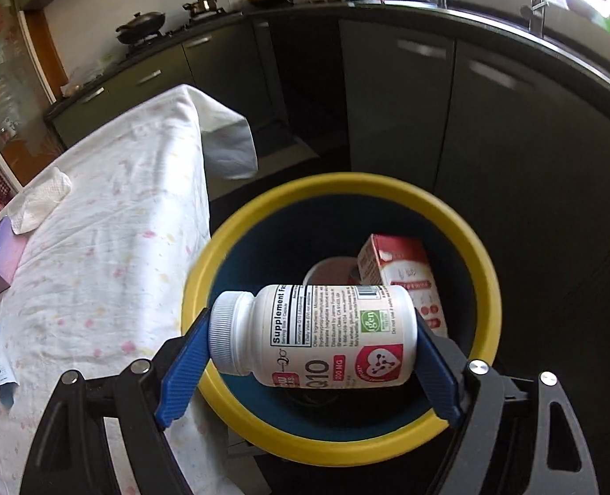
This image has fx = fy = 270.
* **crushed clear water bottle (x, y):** Crushed clear water bottle not visible.
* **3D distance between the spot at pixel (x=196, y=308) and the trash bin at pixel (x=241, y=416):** 0.086 m.
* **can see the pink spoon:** No.
